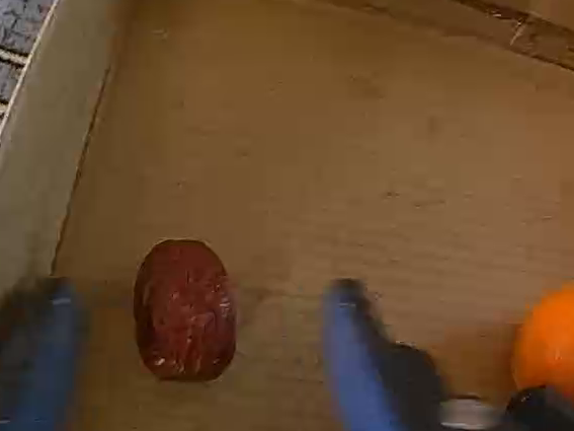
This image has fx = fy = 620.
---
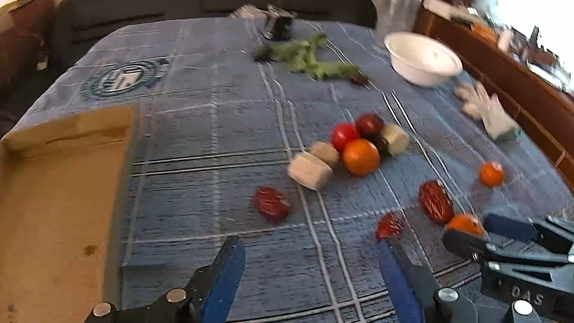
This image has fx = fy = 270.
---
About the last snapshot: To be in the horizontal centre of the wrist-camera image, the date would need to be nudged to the left.
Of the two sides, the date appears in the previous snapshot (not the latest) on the left.
